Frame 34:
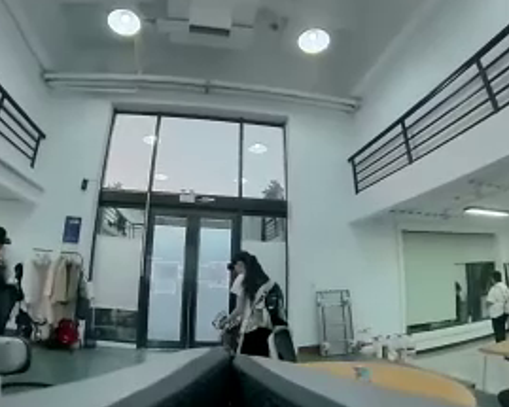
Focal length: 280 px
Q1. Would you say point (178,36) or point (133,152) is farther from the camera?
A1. point (133,152)

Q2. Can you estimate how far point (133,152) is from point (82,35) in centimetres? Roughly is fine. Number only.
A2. 258

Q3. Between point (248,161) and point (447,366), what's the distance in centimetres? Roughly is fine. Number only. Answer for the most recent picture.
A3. 506

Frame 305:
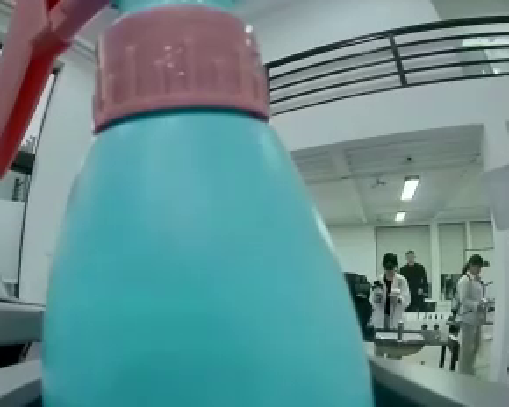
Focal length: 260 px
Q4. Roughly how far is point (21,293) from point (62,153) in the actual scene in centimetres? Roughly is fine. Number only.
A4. 226

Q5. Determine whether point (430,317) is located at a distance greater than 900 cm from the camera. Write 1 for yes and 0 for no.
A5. 0

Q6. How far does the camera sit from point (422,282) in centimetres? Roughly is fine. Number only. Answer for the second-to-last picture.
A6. 543

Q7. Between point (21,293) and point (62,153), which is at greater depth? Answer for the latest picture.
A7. point (62,153)

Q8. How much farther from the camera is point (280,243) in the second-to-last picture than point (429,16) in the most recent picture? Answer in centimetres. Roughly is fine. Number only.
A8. 264

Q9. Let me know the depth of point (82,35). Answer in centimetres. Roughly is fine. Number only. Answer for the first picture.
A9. 452

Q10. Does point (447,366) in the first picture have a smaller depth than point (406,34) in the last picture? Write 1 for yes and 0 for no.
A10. 0

